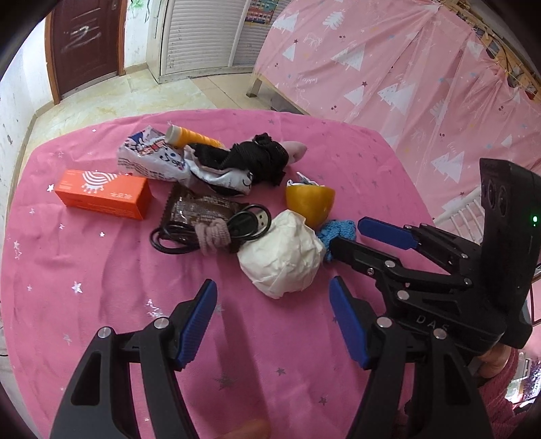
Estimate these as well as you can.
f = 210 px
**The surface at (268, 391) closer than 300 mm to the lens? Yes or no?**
yes

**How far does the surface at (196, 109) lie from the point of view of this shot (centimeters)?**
21.0 cm

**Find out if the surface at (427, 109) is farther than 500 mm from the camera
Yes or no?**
yes

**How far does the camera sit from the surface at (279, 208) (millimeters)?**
180 mm

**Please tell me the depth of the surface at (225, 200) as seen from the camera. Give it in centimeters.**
15.4 cm

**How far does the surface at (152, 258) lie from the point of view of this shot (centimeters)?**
12.6 cm

